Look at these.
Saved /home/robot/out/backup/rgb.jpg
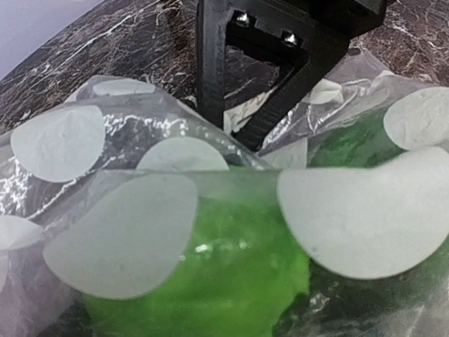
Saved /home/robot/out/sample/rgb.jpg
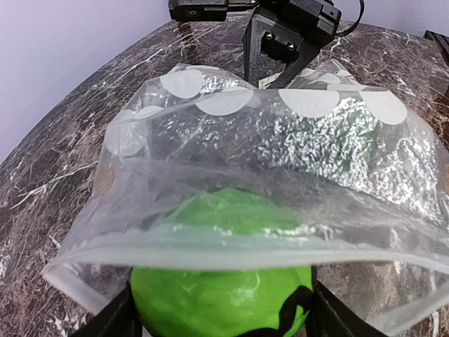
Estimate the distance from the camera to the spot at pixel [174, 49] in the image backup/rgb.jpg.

301 mm

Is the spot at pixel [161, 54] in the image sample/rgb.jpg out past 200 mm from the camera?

Yes

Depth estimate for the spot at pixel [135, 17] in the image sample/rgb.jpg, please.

552 mm

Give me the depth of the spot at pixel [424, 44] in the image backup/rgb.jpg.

237 mm

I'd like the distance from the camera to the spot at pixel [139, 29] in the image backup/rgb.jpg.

359 mm

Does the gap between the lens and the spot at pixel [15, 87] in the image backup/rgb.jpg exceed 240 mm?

Yes

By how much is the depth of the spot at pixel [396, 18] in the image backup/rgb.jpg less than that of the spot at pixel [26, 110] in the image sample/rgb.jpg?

112 mm

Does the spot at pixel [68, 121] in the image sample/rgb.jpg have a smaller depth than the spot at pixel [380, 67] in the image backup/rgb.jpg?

No

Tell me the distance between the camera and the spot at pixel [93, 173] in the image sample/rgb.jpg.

251 mm

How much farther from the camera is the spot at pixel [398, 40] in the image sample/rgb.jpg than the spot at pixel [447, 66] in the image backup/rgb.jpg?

117 mm

